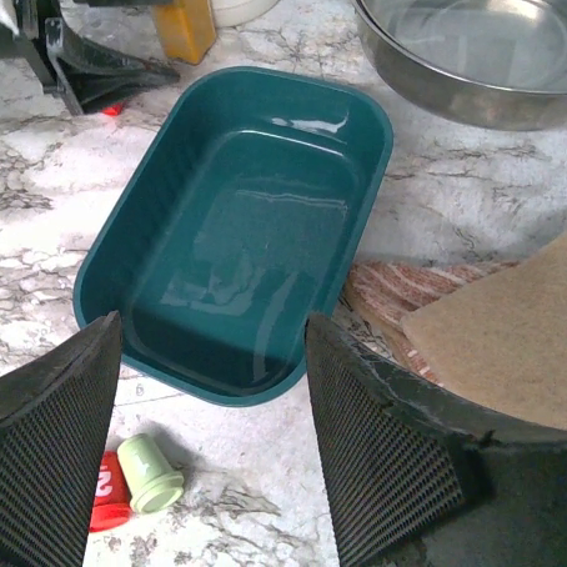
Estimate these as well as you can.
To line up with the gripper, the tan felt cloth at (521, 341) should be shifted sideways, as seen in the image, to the left.
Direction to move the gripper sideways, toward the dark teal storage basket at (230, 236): right.
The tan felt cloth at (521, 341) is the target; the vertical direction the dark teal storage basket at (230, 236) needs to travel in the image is down.
